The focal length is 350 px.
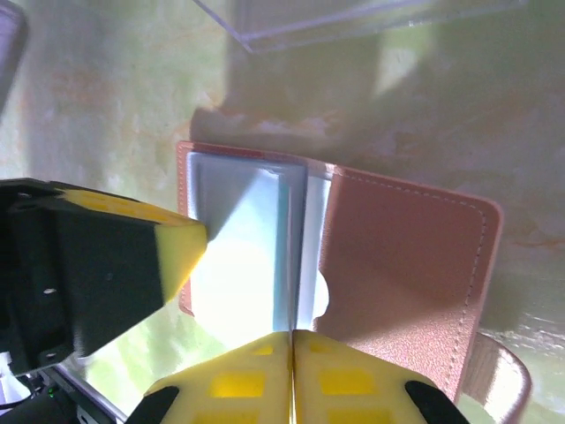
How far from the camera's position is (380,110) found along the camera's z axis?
0.410 ft

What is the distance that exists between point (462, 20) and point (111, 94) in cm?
20.7

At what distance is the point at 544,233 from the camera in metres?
0.103

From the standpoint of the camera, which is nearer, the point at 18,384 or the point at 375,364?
the point at 375,364

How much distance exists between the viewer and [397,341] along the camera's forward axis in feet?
0.428

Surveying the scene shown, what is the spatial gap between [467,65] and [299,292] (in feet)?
0.347

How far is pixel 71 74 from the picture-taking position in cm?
24.8

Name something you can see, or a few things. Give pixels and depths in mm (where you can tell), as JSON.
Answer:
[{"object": "teal credit card", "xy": [288, 257], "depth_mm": 148}, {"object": "clear plastic tray", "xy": [354, 17]}]

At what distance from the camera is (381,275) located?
129 millimetres

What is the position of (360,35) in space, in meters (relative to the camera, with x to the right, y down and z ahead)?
(0.027, -0.064, 0.123)

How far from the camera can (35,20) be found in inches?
10.35

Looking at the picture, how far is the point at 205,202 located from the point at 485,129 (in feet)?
0.406

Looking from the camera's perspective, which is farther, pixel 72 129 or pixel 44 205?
pixel 72 129

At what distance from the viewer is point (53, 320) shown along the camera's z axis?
12.4 centimetres

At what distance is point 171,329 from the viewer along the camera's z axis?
0.239m

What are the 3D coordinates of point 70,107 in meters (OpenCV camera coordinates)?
(-0.164, -0.080, 0.260)

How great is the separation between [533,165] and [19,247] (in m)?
0.165

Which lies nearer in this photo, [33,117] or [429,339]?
[429,339]
